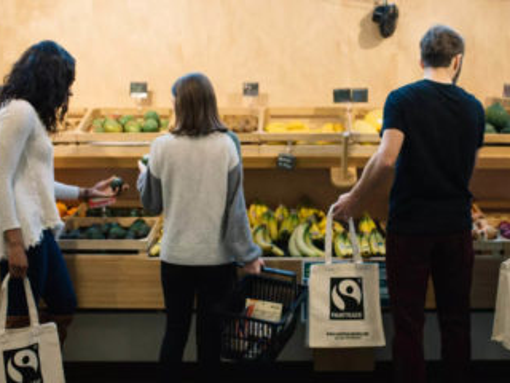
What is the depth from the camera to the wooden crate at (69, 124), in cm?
354.2
